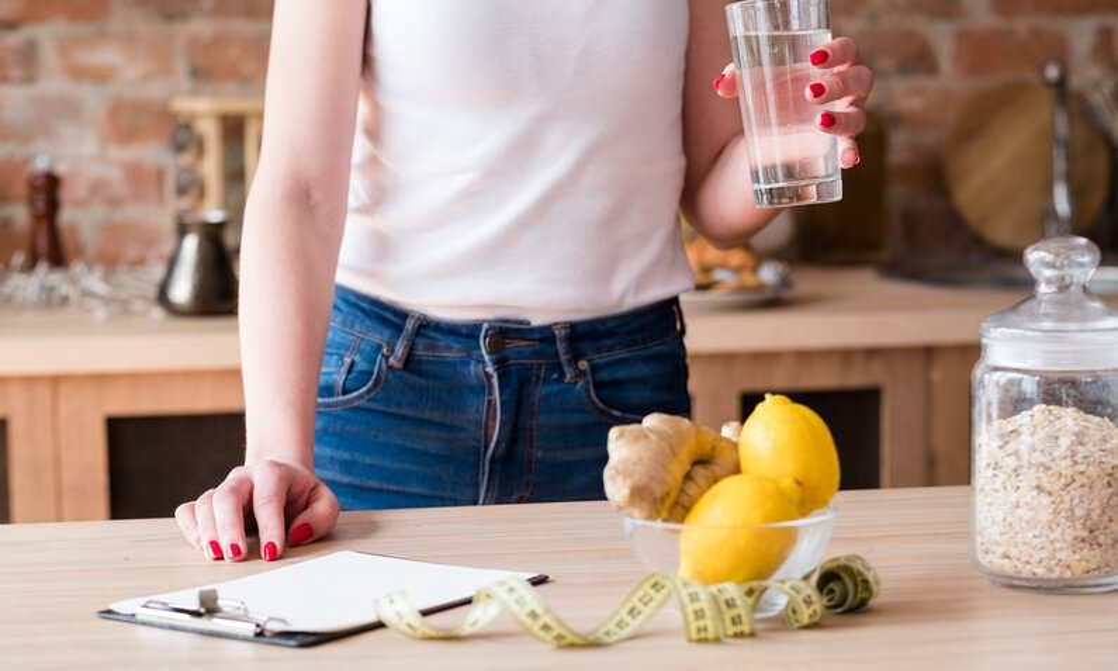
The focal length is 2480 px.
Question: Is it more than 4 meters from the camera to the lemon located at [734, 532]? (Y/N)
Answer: N

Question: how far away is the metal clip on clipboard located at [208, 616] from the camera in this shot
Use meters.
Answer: It's 1.56 meters away.

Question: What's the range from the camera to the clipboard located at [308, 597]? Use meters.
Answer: About 1.61 meters.

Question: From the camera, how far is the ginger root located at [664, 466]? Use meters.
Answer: Close to 1.55 meters.

